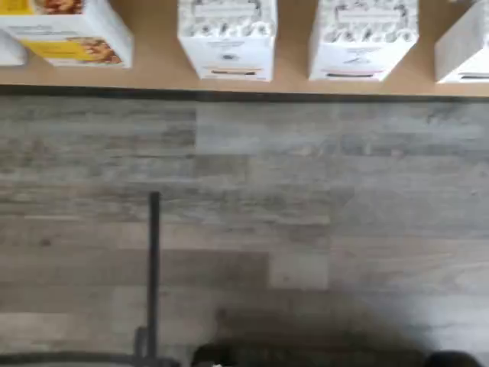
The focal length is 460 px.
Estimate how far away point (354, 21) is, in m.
0.583
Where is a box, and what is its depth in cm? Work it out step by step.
Position in the image: (226, 36)
Opposite edges: (179, 40), (274, 40)
Apparent span = 274 - 179 = 95 px
Real span ~ 12.3 cm
Distance from the camera = focal length * real span / apparent span = 460 * 12.3 / 95 = 59.6 cm
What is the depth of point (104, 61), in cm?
74.3
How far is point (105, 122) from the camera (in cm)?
85.0
